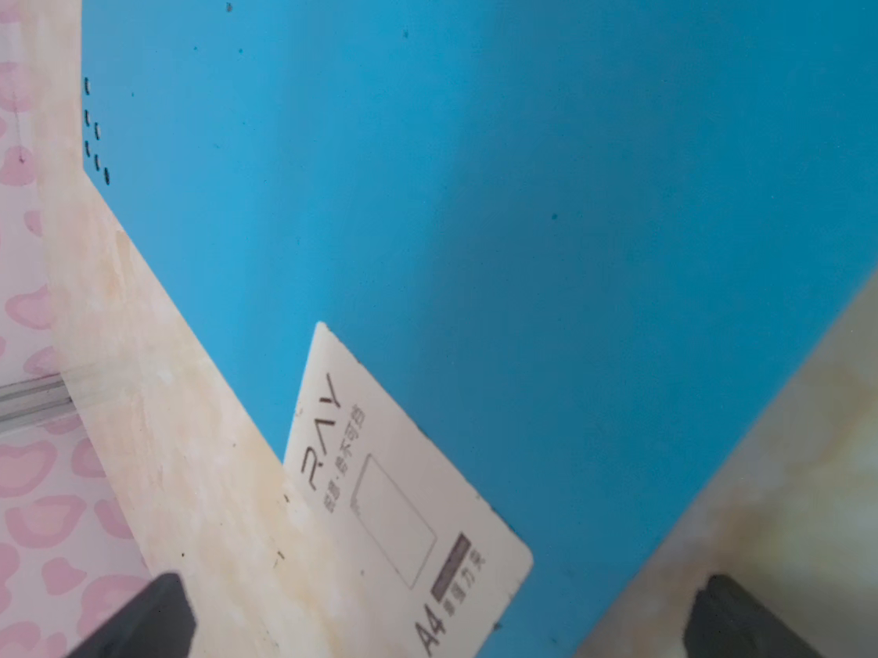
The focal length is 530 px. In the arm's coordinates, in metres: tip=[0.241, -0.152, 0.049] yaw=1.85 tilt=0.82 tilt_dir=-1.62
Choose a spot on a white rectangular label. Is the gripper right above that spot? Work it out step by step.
White rectangular label: pixel (397, 511)
Spot straight below the gripper: (517, 541)
Gap right in the image ≈ -0.037 m
Gap up in the image ≈ -0.009 m (as if seen from straight overhead; perspective puts the point's pixel above the landing spot)
Image right, in the arm's axes = (cos(yaw), sin(yaw)) = (cos(1.85), sin(1.85)) = (-0.276, 0.961)
Image up, in the arm's axes = (-sin(yaw), cos(yaw)) = (-0.961, -0.276)
Move = gap right · image right + gap up · image up = -0.037 · (-0.276, 0.961) + (-0.009) · (-0.961, -0.276) = (0.019, -0.033) m
Target = tip + move = (0.241, -0.152) + (0.019, -0.033) = (0.260, -0.185) m
Length of the move = √(0.019² + (-0.033)²) = 0.038 m
Lined up (within 0.02 m)? 0.038 ≥ 0.02, so no
